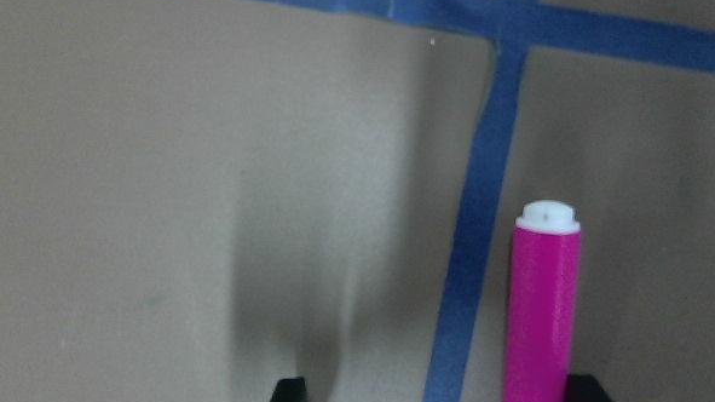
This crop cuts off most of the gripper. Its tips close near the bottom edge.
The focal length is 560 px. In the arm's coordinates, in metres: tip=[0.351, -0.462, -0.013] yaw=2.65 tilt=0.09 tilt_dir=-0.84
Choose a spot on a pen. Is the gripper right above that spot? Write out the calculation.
Pen: at (547, 233)
Going straight down, the gripper lands at: (433, 400)
Gap right in the picture ≈ 0.029 m
Gap up in the picture ≈ 0.050 m
Picture right, in the arm's axes = (cos(yaw), sin(yaw)) = (cos(2.65), sin(2.65)) = (-0.882, 0.472)
Picture up, in the arm's axes = (-sin(yaw), cos(yaw)) = (-0.472, -0.882)
Move = gap right * picture right + gap up * picture up = 0.029 * (-0.882, 0.472) + 0.050 * (-0.472, -0.882) = (-0.049, -0.030) m
Goal = tip + move = (0.351, -0.462) + (-0.049, -0.030) = (0.302, -0.492) m
Length of the move = sqrt((-0.049)^2 + (-0.030)^2) = 0.057 m
Lined up (within 0.02 m)? 0.057 >= 0.02, so no
